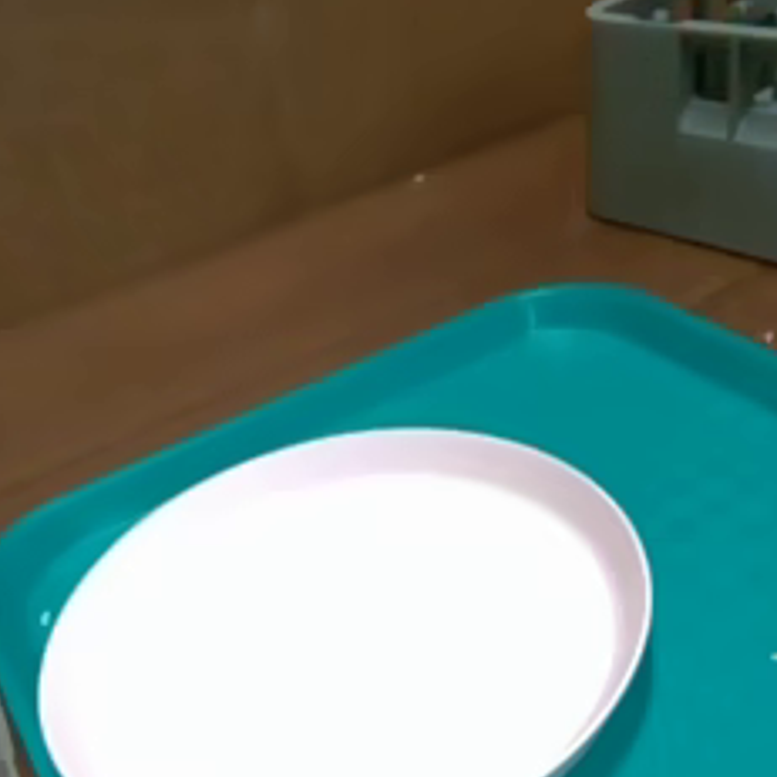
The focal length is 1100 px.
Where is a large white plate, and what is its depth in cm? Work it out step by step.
Location: (351, 637)
Edges: (50, 754), (644, 557)
Apparent size = √((644 − 50)² + (754 − 557)²) = 626 px
True size ≈ 18.4 cm
Distance from the camera = focal length × true size ÷ apparent size = 1100 × 18.4 ÷ 626 = 32.3 cm
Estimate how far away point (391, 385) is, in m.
0.466
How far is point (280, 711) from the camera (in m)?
0.327
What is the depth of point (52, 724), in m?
0.313
